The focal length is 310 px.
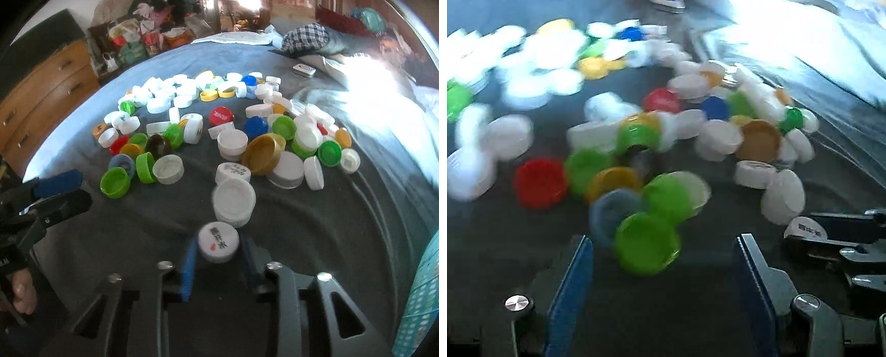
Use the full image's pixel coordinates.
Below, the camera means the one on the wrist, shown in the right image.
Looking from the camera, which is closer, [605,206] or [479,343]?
[479,343]

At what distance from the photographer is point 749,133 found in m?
0.25

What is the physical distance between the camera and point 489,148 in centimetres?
17.2

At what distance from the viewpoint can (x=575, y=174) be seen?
17.4 centimetres

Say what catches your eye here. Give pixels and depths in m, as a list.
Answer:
- blurred green cap (646, 243): 0.151 m

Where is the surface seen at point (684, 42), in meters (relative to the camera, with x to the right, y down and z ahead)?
(0.027, -0.196, 0.422)

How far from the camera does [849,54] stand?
57.8cm

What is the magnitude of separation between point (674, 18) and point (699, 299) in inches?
18.84

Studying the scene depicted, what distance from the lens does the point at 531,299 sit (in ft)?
0.25

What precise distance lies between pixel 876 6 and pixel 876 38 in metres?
0.59

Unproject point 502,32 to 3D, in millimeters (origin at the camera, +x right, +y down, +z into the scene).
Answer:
(-173, -153, 272)

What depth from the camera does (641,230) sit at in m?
0.15

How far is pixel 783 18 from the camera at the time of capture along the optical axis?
59.4 cm

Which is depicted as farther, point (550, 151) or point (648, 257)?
point (550, 151)

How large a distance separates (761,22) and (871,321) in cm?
64.9

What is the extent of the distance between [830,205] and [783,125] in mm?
96

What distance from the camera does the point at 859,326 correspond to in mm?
69

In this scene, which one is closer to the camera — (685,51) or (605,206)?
(605,206)
